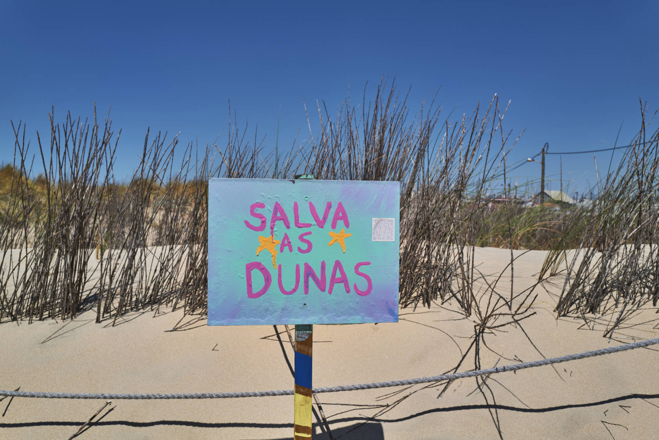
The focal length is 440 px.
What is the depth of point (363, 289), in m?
1.174
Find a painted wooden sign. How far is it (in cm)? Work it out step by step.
Pixel: (302, 251)
Edges: (208, 251), (398, 251)
Span in the image = 398 - 208 = 190 px
True span ≈ 50.0 cm
Depth = focal length × true span / span in the image = 440 × 50.0 / 190 = 115.8 cm
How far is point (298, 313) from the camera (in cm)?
113.9
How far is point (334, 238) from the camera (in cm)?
116.2
